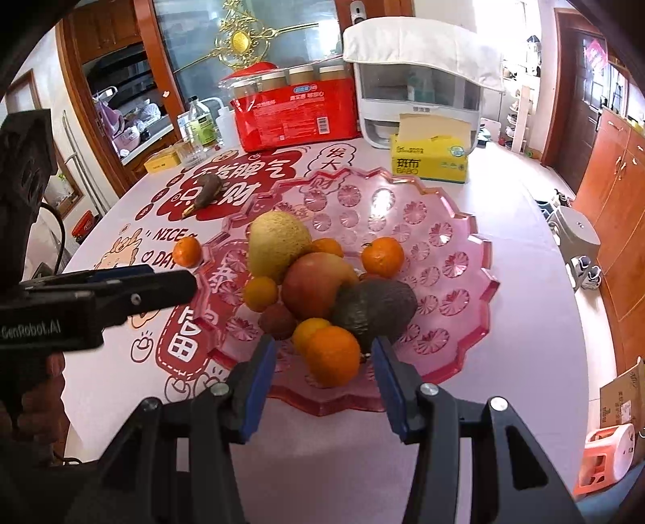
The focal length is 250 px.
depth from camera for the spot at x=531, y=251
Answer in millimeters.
255 mm.
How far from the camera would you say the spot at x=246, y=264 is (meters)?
0.255 m.
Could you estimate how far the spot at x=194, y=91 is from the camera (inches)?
23.2 in.
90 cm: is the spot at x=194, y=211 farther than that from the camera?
No.
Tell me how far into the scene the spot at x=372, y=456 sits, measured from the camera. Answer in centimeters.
16.0 cm.
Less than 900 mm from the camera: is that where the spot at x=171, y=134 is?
No.
